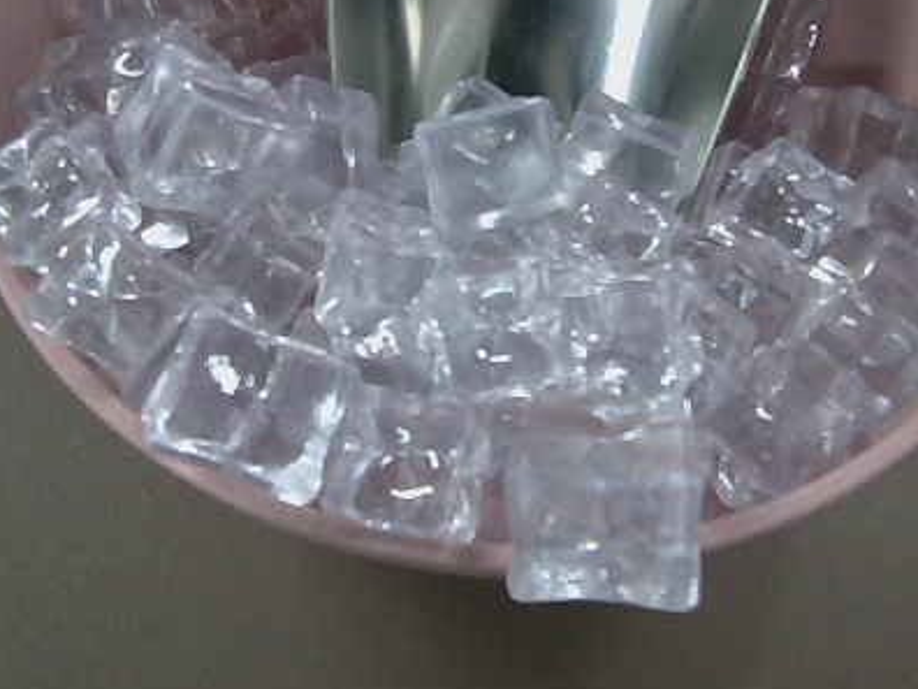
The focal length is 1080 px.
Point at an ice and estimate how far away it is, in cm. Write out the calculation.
Position in the image: (219, 379)
Endpoints: (223, 466), (279, 336)
Size in the image = sqrt((279 - 223)^2 + (466 - 336)^2) = 142 px
True size ≈ 2.3 cm
Depth = focal length * true size / size in the image = 1080 * 2.3 / 142 = 17.5 cm
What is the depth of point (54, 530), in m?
0.250
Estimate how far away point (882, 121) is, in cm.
23.2
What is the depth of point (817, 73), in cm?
25.6
